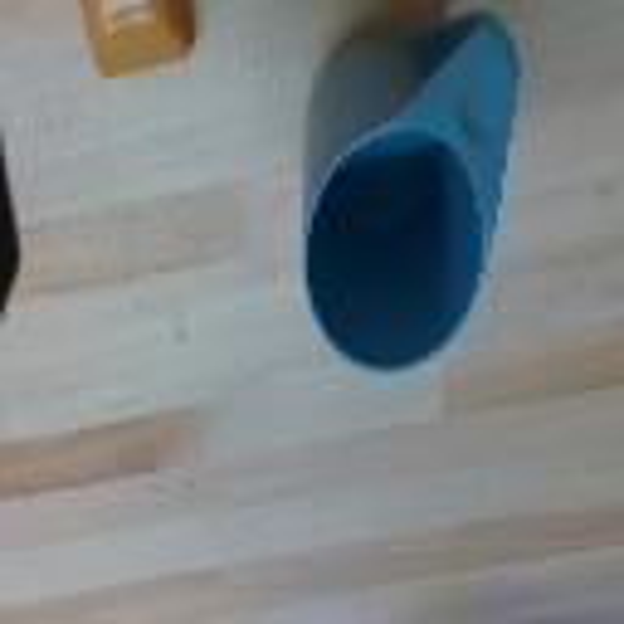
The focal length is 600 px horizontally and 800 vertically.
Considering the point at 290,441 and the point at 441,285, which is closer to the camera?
the point at 441,285

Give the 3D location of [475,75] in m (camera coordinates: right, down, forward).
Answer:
(0.068, -0.074, 0.254)

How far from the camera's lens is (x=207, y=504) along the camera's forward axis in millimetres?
420

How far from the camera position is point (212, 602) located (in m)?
0.458

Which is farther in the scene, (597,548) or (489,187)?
(597,548)

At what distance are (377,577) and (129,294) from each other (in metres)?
0.239

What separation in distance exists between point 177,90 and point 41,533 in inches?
10.32

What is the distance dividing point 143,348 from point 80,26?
0.142m

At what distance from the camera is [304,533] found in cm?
43.1

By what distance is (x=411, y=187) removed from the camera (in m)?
0.336

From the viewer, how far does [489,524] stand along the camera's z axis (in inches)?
16.84

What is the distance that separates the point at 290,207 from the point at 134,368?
0.418 ft

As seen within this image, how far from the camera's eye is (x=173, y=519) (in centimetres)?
42.5

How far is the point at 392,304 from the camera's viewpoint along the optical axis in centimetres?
28.4

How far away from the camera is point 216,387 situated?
1.257 feet

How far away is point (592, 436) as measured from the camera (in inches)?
15.63

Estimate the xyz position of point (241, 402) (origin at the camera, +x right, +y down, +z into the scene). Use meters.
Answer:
(-0.046, 0.044, 0.389)

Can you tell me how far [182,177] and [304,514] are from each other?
0.651 ft

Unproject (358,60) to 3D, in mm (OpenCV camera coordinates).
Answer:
(21, -87, 281)

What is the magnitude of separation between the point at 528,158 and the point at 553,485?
0.590 ft
